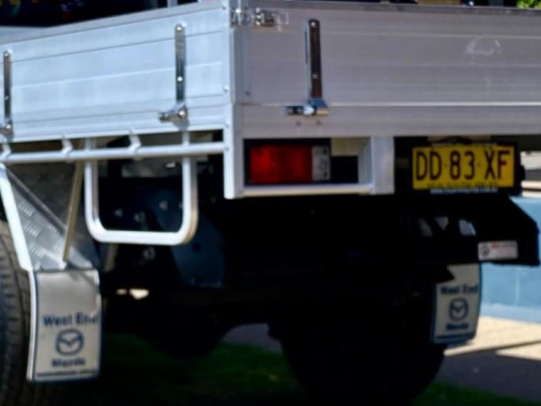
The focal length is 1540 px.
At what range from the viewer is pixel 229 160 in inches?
175

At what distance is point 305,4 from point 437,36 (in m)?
0.51

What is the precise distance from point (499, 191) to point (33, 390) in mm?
1801

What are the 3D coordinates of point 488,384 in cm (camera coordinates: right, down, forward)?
(103, 86, 744)

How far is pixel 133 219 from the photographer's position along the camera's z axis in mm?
5392

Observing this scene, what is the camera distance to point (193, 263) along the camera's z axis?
5.36 metres

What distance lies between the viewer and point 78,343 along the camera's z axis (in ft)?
17.6

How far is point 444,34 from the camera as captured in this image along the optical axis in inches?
192

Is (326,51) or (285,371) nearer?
(326,51)

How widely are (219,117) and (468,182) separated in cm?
116

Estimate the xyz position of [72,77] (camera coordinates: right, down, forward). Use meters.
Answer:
(-0.66, -0.42, 5.06)

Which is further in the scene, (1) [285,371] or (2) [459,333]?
(1) [285,371]

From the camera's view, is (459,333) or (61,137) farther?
(459,333)

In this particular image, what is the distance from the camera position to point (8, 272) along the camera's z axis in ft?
17.7

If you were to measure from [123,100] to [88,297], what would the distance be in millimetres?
869

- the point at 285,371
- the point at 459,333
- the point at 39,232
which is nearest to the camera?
the point at 39,232

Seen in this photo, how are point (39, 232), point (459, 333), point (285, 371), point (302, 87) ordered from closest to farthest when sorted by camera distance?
point (302, 87)
point (39, 232)
point (459, 333)
point (285, 371)

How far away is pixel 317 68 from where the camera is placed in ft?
15.1

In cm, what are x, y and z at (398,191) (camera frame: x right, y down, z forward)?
(44, -4, 532)

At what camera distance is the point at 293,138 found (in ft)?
15.1

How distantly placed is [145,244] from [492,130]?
3.96 ft

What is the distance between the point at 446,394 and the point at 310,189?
2789 mm

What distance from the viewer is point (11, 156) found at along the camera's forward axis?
212 inches
